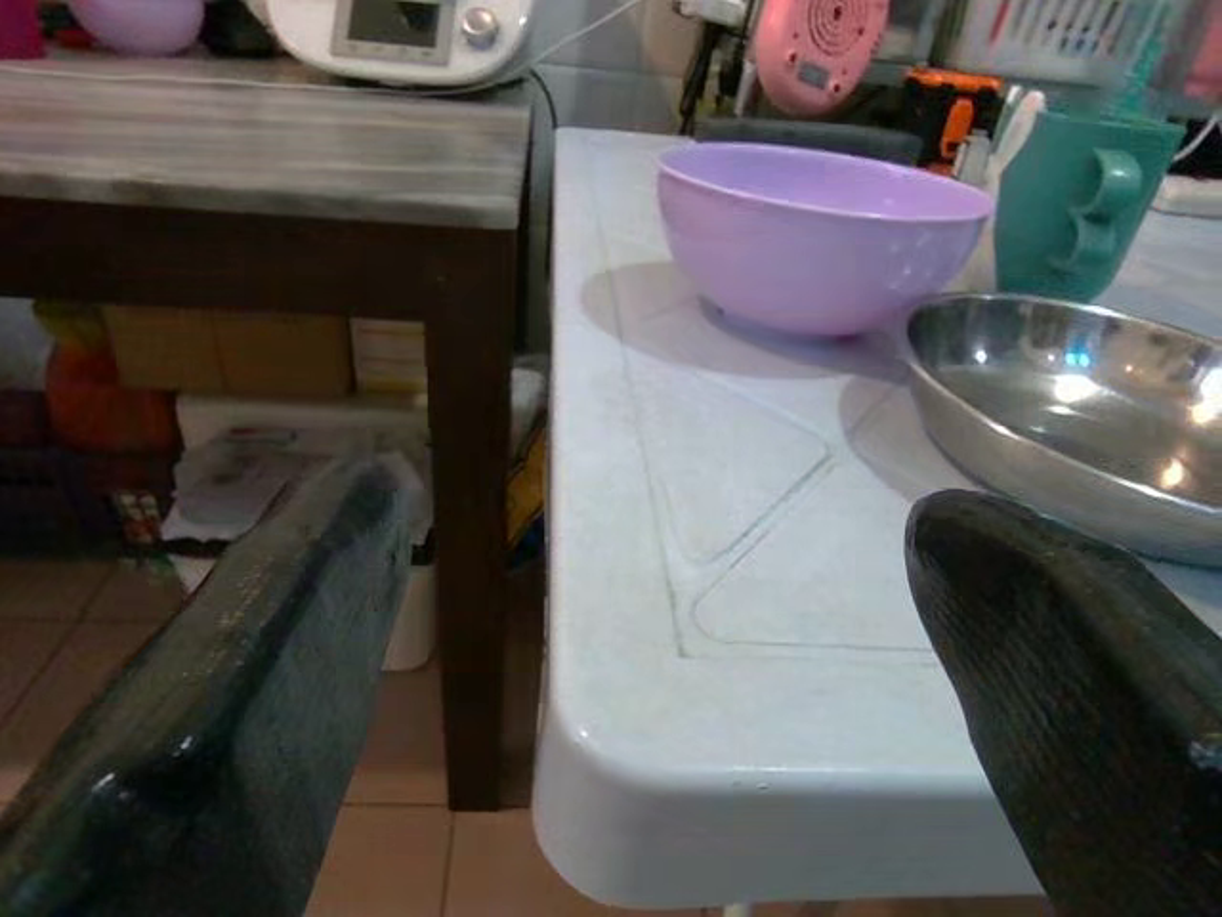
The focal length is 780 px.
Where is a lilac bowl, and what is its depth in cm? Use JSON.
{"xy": [820, 230], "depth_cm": 27.5}
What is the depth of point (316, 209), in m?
0.479
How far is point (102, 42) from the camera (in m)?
0.843
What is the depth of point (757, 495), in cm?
23.3
